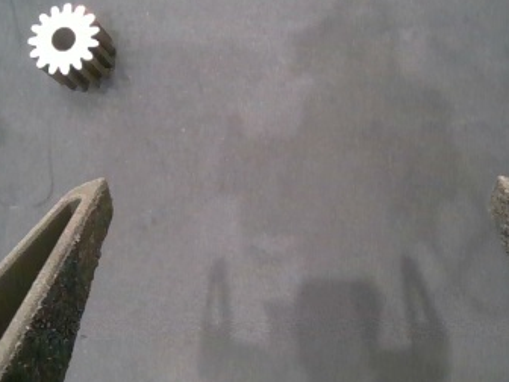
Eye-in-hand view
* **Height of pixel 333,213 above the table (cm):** 0
